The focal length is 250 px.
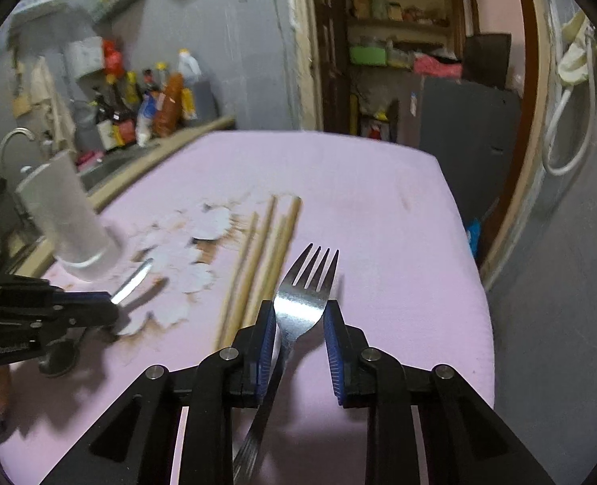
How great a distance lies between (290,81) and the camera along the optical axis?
566 mm

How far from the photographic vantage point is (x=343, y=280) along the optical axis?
0.172 meters

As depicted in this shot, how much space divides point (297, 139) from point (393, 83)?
5.283 feet

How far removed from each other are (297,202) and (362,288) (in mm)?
121

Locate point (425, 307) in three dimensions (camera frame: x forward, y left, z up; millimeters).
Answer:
(145, -85, -43)

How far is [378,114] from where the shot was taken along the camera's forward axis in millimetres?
1546

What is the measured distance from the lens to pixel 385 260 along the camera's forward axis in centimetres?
18.2

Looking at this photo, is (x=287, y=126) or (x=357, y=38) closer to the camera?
(x=287, y=126)

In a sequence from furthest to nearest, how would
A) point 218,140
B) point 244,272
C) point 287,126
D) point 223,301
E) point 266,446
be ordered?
point 287,126
point 218,140
point 244,272
point 223,301
point 266,446

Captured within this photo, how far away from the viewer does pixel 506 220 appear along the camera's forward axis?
622 mm

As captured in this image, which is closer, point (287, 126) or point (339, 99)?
point (287, 126)

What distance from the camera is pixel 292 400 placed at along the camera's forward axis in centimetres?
11.1

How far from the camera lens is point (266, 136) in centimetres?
41.9

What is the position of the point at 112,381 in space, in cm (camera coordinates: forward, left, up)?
(11.4, 13.0, -9.7)

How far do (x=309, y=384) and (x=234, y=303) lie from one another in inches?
3.13

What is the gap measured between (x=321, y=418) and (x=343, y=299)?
0.079 m

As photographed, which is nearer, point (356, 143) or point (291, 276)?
point (291, 276)

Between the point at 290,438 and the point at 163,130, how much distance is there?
2.463 ft

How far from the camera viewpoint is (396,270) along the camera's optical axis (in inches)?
6.82

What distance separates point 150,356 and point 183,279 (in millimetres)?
71

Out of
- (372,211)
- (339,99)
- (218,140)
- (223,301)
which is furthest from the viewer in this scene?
(339,99)

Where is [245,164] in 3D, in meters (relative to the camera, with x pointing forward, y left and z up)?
(0.336, 0.076, 0.112)

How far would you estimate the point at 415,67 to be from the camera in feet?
3.713
